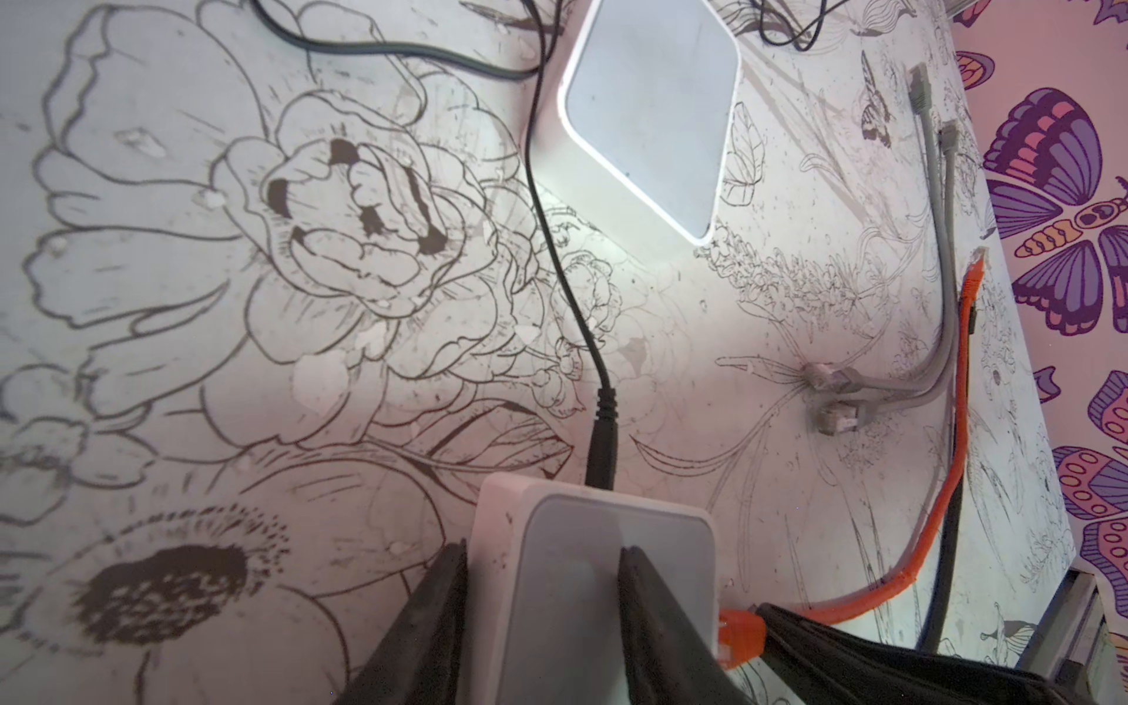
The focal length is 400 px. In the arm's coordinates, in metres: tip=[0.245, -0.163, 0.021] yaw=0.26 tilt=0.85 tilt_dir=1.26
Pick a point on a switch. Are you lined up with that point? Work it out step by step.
Switch: at (597, 585)
Where the gripper would land, going straight down: (538, 573)
Gap right in the image ≈ 0.008 m
Gap up in the image ≈ -0.001 m
Image right, in the arm's axes = (cos(yaw), sin(yaw)) = (cos(0.26), sin(0.26)) = (0.966, 0.257)
Image up, in the arm's axes = (-sin(yaw), cos(yaw)) = (-0.257, 0.966)
Move = gap right × image right + gap up × image up = 0.008 × (0.966, 0.257) + (-0.001) × (-0.257, 0.966) = (0.008, 0.001) m
New position = tip + move = (0.245, -0.163) + (0.008, 0.001) = (0.253, -0.162) m
Distance to move = √(0.008² + 0.001²) = 0.008 m
Lined up (within 0.02 m)? 0.008 < 0.02, so yes
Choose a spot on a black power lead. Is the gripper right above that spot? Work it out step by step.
Black power lead: at (601, 452)
Where the gripper would land, going straight down: (538, 573)
Gap right in the image ≈ 0.024 m
Gap up in the image ≈ 0.026 m
Image right, in the arm's axes = (cos(yaw), sin(yaw)) = (cos(0.26), sin(0.26)) = (0.966, 0.257)
Image up, in the arm's axes = (-sin(yaw), cos(yaw)) = (-0.257, 0.966)
Move = gap right × image right + gap up × image up = 0.024 × (0.966, 0.257) + 0.026 × (-0.257, 0.966) = (0.017, 0.031) m
New position = tip + move = (0.245, -0.163) + (0.017, 0.031) = (0.262, -0.132) m
Distance to move = √(0.017² + 0.031²) = 0.035 m
Lined up (within 0.02 m)? 0.035 ≥ 0.02, so no
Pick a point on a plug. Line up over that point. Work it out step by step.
Plug: at (741, 634)
Where the gripper would land, going straight down: (538, 573)
Gap right in the image ≈ 0.075 m
Gap up in the image ≈ -0.028 m
Image right, in the arm's axes = (cos(yaw), sin(yaw)) = (cos(0.26), sin(0.26)) = (0.966, 0.257)
Image up, in the arm's axes = (-sin(yaw), cos(yaw)) = (-0.257, 0.966)
Move = gap right × image right + gap up × image up = 0.075 × (0.966, 0.257) + (-0.028) × (-0.257, 0.966) = (0.080, -0.008) m
New position = tip + move = (0.245, -0.163) + (0.080, -0.008) = (0.325, -0.171) m
Distance to move = √(0.080² + (-0.008)²) = 0.080 m
Lined up before the move (within 0.02 m)? 0.080 ≥ 0.02, so no
